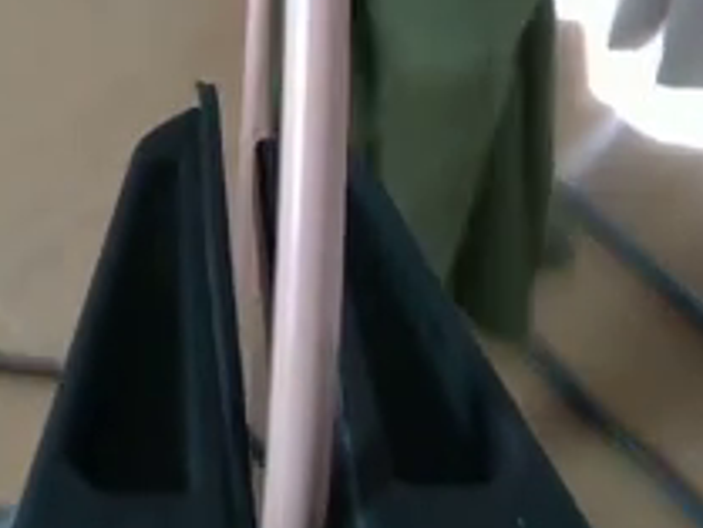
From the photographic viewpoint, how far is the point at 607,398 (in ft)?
3.63

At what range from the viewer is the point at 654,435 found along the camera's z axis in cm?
108.6

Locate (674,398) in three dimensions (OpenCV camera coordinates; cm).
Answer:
(29.8, 12.4, 110.0)

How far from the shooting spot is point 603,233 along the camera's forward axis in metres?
1.18

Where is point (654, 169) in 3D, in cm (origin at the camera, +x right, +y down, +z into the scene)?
(31.2, -10.0, 120.9)

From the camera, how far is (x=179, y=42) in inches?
52.83

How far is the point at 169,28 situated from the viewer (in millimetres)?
1351

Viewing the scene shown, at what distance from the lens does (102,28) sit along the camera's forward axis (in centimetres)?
136.3

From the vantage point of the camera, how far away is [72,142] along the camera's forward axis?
1294mm

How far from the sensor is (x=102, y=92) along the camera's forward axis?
1.32 metres

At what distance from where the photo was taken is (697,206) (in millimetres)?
1184
